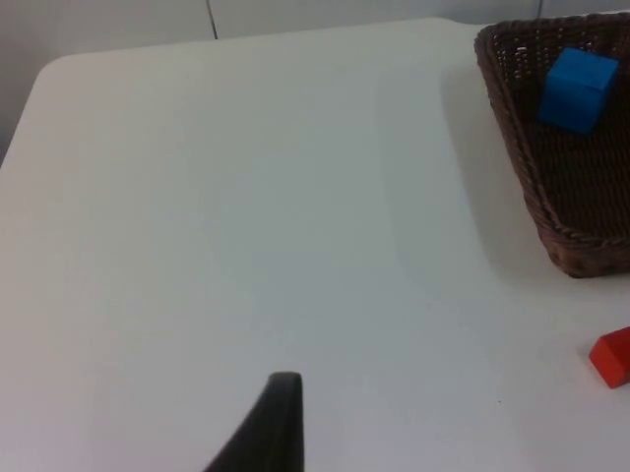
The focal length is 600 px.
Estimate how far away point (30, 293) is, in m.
0.508
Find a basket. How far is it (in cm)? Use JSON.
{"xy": [574, 176], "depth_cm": 53.4}
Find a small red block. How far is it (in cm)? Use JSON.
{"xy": [608, 354], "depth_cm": 40.9}
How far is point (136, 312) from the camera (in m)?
0.488
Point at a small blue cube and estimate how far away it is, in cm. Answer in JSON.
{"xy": [578, 84], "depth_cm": 52.5}
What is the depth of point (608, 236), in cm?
48.9
